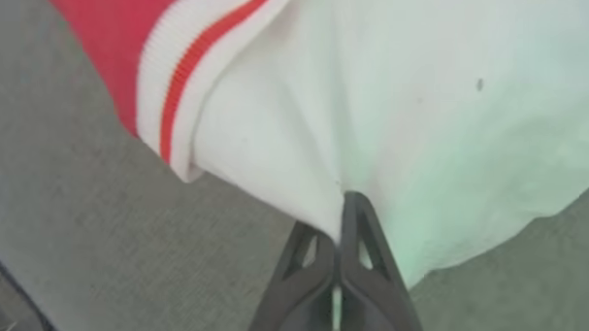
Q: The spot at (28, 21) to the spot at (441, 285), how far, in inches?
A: 7.8 in
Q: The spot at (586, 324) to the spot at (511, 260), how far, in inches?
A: 1.3 in
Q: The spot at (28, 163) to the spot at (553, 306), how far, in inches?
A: 8.3 in
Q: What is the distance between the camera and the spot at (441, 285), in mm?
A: Roughly 165 mm.
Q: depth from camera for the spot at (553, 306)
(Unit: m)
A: Maybe 0.155 m.
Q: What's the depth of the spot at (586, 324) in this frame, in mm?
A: Its depth is about 153 mm.
